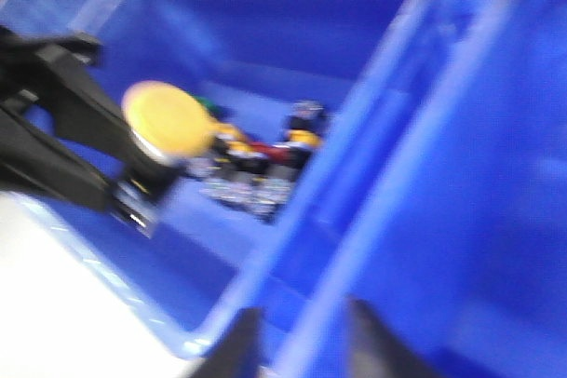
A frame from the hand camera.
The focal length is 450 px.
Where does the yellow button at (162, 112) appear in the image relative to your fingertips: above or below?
above
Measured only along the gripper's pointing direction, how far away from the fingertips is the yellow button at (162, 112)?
0.120 m
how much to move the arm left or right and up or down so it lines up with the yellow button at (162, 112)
left: 0.064 m; up: 0.040 m
